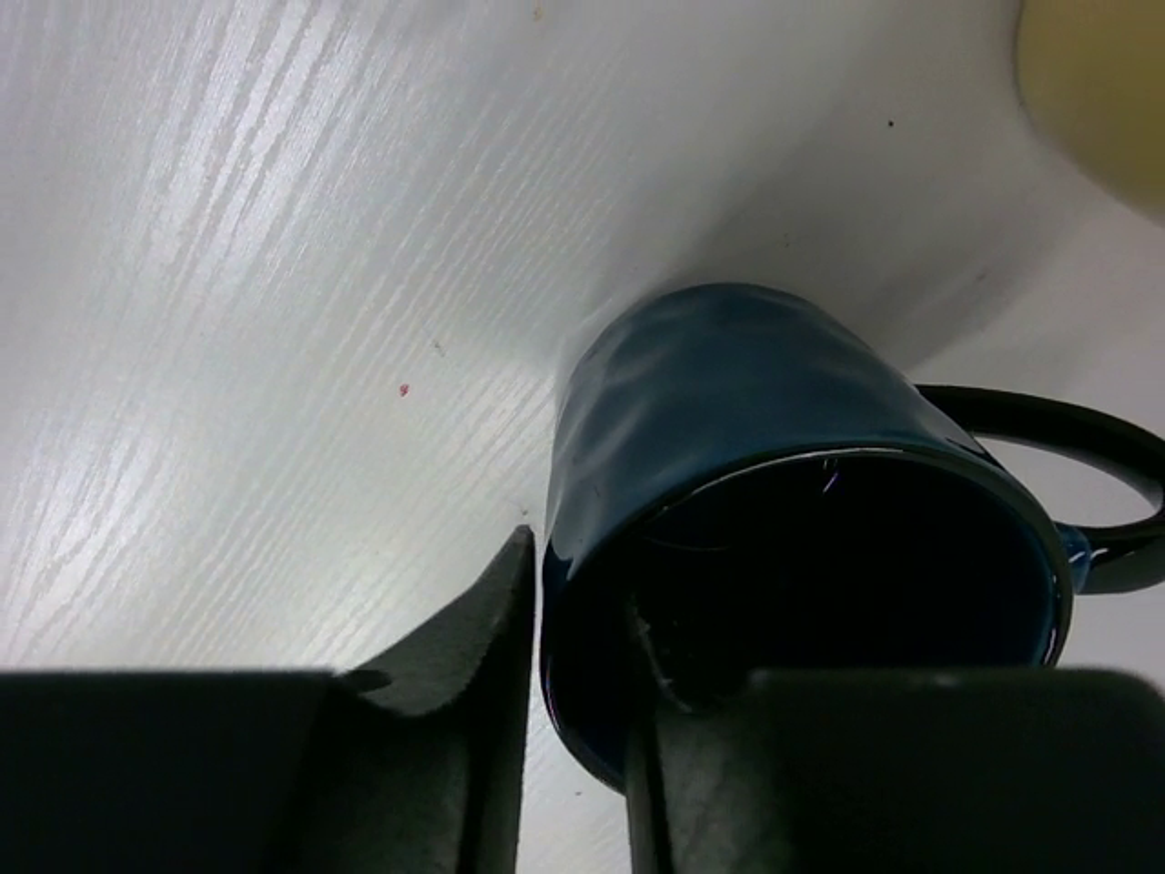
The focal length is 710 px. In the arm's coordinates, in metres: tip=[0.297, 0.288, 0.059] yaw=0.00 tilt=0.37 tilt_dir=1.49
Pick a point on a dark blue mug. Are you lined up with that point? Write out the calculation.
Dark blue mug: pixel (741, 454)
Spot straight below the gripper: (569, 538)
Gap right in the picture ~ 0.025 m
Gap up in the picture ~ 0.038 m
Picture right, in the arm's axes = (cos(yaw), sin(yaw)) = (cos(0.00), sin(0.00)) = (1.000, 0.000)
Picture up, in the arm's axes = (-sin(yaw), cos(yaw)) = (0.000, 1.000)
Move = gap right * picture right + gap up * picture up = 0.025 * (1.000, 0.000) + 0.038 * (0.000, 1.000) = (0.025, 0.038) m
Goal = tip + move = (0.297, 0.288) + (0.025, 0.038) = (0.322, 0.326) m
Distance to move = sqrt(0.025**2 + 0.038**2) = 0.045 m
Lined up (within 0.02 m)? 0.045 >= 0.02, so no
